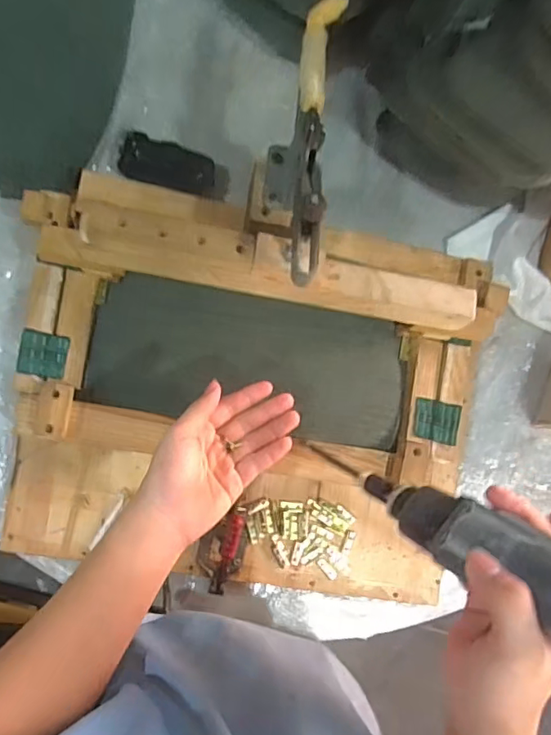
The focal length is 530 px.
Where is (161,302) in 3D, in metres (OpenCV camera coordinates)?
(-0.125, -0.067, 0.581)

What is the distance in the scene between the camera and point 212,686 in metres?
0.347

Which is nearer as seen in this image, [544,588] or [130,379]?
[544,588]

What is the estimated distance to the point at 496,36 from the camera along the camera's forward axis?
0.537m

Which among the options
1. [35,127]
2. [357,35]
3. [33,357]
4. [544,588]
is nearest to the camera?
[544,588]

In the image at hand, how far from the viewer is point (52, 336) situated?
0.561m

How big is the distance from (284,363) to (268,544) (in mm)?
219

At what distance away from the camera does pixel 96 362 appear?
56.8 centimetres

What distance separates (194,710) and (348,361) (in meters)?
0.410

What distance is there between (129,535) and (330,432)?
0.949ft

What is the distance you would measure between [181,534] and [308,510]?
0.258 meters

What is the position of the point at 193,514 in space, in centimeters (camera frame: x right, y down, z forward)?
(-6.9, 12.4, 42.8)

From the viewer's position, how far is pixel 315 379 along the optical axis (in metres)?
0.615

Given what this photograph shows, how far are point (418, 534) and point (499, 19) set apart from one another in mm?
447

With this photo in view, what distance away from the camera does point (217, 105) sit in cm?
70.5

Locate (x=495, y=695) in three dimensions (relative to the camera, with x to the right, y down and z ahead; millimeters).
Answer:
(131, 195, 305)

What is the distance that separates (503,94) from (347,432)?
353 millimetres

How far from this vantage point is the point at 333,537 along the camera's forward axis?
0.646 meters

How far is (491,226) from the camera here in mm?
753

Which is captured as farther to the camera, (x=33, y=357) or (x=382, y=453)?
(x=382, y=453)

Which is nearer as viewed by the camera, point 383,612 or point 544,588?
point 544,588

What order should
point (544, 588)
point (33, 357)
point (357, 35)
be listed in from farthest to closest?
point (357, 35) → point (33, 357) → point (544, 588)

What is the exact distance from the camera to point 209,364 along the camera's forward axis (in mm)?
580
